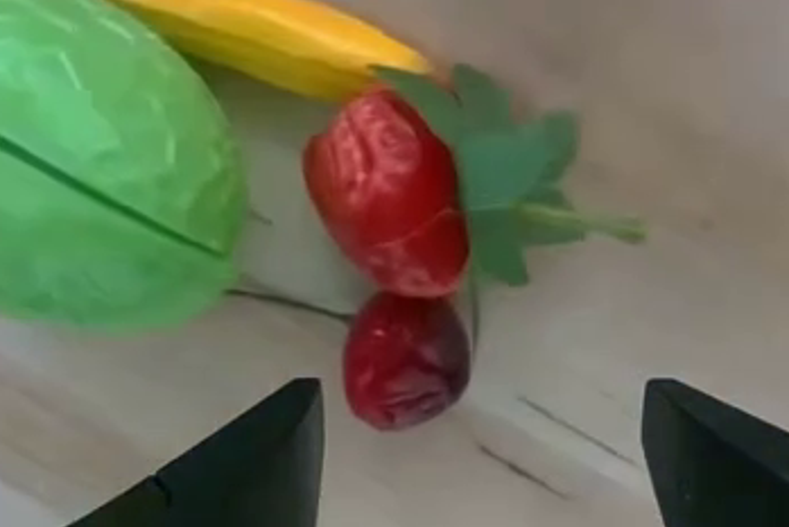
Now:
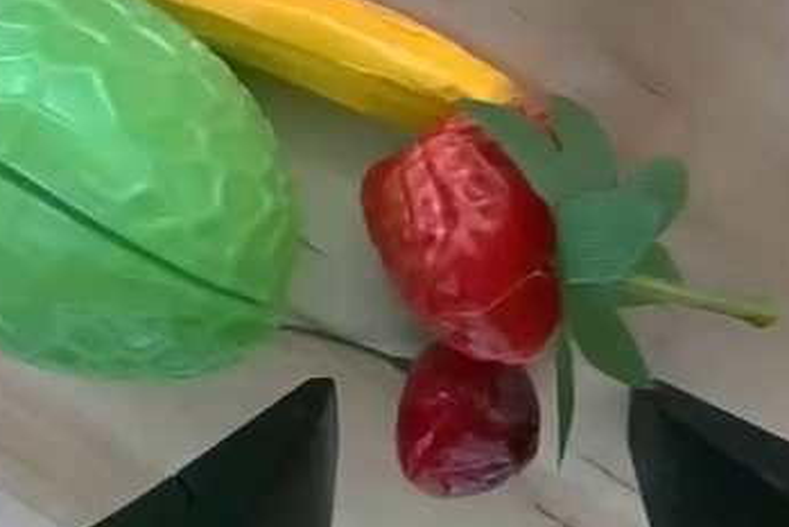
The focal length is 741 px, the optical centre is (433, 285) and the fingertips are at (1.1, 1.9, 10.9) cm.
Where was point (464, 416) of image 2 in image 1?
[399, 351]
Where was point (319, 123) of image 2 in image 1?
[267, 108]
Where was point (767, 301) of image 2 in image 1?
[640, 224]
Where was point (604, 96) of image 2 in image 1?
[506, 71]
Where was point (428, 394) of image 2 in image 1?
[368, 337]
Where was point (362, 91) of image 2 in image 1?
[300, 75]
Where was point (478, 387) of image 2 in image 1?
[410, 326]
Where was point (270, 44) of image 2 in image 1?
[218, 37]
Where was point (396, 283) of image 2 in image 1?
[333, 235]
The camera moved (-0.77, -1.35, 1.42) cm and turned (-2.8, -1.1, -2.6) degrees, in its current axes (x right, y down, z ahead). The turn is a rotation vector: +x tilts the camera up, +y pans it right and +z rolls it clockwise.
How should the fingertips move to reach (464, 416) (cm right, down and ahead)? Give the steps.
Same point in image 1: (399, 351)
Lens distortion: small
Corrected for the turn = (399, 351) rotated by (2.8, 1.1, 2.6) degrees = (411, 313)
Parallax in y = 313 - 416 = -103 px
Pixels from centre = 313 - 285 = 28 px
Depth = (focal length × move down - pixels from centre × move ahead) / parallax = (741 × (-1.35) - 28 × 1.42) / (-103) = (-1000.35 - 39.76) / (-103) = -1040.11 / (-103) = 10.1 cm
Right of the camera = (x - centre x) × depth / focal length = (464 - 433) × 10.1 / 741 = 0.4 cm
Down from the camera = (y - centre y) × depth / focal length = (416 - 285) × 10.1 / 741 = 1.8 cm
From the fingertips = (right, down, depth) - fingertips = (0.4, 1.8, 10.1) - (1.1, 1.9, 10.9) = (-0.7, -0.1, -0.8) cm
Between the fingers? yes
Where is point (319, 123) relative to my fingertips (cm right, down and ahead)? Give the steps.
Same point in image 1: (267, 108)
Lens distortion: small
Corrected for the turn = (267, 108) rotated by (2.8, 1.1, 2.6) degrees = (289, 63)
Parallax in y = 63 - 123 = -60 px
Pixels from centre = 63 - 285 = -222 px
Depth = (focal length × move down - pixels from centre × move ahead) / parallax = (741 × (-1.35) - (-222) × 1.42) / (-60) = (-1000.35 - (-315.24)) / (-60) = -685.11 / (-60) = 11.4 cm
Right of the camera = (x - centre x) × depth / focal length = (319 - 433) × 11.4 / 741 = -1.8 cm
Down from the camera = (y - centre y) × depth / focal length = (123 - 285) × 11.4 / 741 = -2.5 cm
From the fingertips = (right, down, depth) - fingertips = (-1.8, -2.5, 11.4) - (1.1, 1.9, 10.9) = (-2.9, -4.4, 0.5) cm
Between the fingers? no
